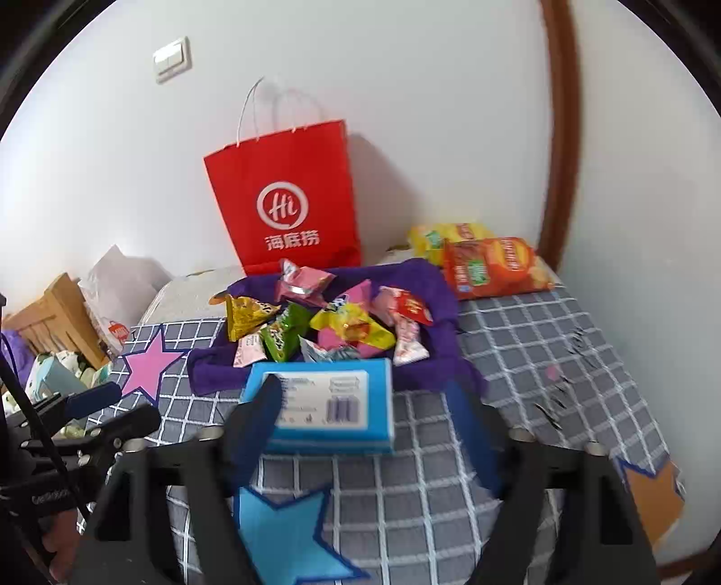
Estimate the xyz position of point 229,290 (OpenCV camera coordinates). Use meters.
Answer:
(-0.252, -0.031, 0.470)

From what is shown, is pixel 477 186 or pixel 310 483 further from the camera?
pixel 477 186

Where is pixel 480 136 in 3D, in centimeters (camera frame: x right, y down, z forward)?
(23.2, -34.7, 45.2)

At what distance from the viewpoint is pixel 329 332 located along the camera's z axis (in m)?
0.363

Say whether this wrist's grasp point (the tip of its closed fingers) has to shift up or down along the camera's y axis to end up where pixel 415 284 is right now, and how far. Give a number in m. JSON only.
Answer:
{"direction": "up", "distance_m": 0.072}

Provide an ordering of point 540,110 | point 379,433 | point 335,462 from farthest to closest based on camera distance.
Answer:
point 540,110 > point 335,462 > point 379,433

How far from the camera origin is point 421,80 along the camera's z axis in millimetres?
379

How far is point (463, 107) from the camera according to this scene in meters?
0.413

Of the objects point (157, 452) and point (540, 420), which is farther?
point (540, 420)

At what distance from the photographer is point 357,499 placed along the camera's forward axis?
0.738 feet

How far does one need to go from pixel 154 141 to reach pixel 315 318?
1.745 feet

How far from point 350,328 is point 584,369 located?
334 millimetres

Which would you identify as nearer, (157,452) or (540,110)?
(157,452)

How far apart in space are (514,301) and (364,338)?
0.847 ft

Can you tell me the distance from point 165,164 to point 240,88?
0.762 ft

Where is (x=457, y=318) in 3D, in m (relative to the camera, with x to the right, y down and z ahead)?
(0.117, 0.015, 0.344)

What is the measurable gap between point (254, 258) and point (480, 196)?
484 millimetres

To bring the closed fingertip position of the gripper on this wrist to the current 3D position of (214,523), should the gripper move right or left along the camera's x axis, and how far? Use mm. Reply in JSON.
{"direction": "left", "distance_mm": 36}

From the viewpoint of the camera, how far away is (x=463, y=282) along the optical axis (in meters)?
0.409

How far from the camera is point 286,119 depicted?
41.5cm

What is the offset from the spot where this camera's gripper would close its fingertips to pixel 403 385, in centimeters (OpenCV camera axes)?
(4.3, 5.6, 18.6)

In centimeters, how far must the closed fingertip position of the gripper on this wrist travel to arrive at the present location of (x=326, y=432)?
13.4

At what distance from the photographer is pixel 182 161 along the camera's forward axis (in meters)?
0.430

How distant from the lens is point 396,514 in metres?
0.209

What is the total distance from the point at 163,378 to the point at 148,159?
1.536 ft

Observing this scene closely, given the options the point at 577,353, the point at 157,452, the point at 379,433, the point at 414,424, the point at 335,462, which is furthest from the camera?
the point at 577,353

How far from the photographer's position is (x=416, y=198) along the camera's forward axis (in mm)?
538
